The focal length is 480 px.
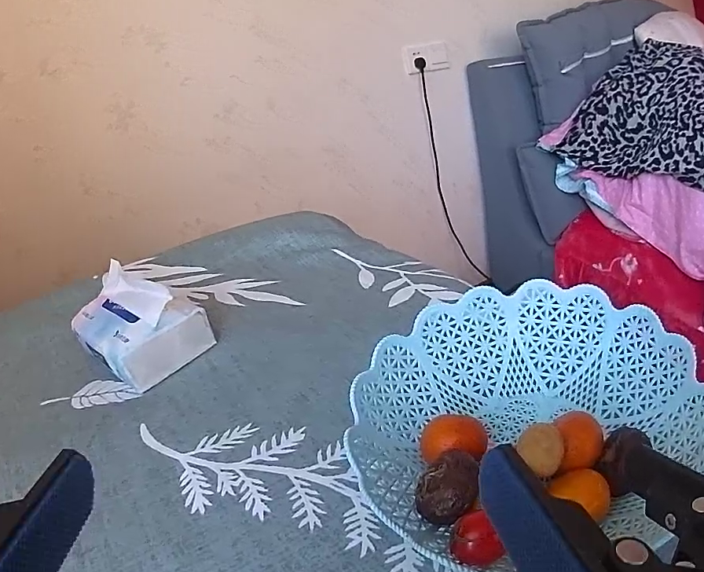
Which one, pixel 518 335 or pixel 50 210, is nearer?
pixel 518 335

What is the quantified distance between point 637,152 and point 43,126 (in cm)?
155.4

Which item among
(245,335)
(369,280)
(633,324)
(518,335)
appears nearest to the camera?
(633,324)

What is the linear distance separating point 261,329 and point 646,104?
1414mm

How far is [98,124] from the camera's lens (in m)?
0.99

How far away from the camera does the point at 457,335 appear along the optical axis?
33.1cm

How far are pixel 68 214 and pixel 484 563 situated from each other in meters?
1.14

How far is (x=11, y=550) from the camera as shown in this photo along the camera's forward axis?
5.9 centimetres

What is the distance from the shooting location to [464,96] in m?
1.51

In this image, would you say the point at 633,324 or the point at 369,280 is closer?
the point at 633,324

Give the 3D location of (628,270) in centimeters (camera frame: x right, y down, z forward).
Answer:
(79.7, -5.4, 122.9)

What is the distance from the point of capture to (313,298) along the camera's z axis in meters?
0.48

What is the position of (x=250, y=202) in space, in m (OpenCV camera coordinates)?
(-0.264, -0.222, 1.244)

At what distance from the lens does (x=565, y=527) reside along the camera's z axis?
7.6 cm

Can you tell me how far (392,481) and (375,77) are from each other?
1299 mm

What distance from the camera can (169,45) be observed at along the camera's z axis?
1.02 m

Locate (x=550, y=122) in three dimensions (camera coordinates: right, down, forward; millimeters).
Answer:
(675, -544, 1465)

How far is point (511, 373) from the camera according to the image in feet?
1.06

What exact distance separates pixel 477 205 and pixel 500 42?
607mm

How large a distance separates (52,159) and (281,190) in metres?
0.60

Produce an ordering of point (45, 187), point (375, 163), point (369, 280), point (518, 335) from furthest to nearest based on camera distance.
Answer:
1. point (375, 163)
2. point (45, 187)
3. point (369, 280)
4. point (518, 335)

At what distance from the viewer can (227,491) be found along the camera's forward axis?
281 millimetres

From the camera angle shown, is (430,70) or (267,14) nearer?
(267,14)
